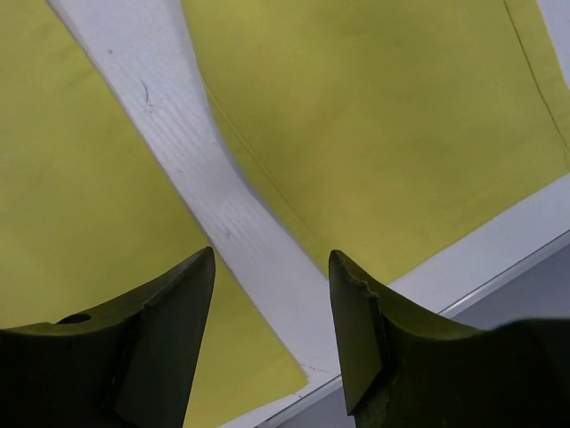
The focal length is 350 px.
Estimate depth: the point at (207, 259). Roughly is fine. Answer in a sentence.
From the viewpoint of this photo, the point at (207, 259) is 137mm away.

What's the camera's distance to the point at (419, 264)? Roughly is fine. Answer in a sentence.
Measured from the camera, the point at (419, 264) is 244mm away.

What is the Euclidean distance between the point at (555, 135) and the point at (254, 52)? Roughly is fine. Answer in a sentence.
From the point at (555, 135) to the point at (254, 52) it is 193mm.

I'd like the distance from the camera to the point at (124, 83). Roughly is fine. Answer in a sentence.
The distance between the camera and the point at (124, 83) comes out to 190mm.

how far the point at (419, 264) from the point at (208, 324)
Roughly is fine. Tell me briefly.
Straight-line distance, the point at (419, 264) to the point at (208, 324): 154mm.

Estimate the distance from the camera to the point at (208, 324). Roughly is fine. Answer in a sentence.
The camera sees the point at (208, 324) at a depth of 248mm.

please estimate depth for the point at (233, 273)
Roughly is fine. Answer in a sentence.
The camera is separated from the point at (233, 273) by 237mm.

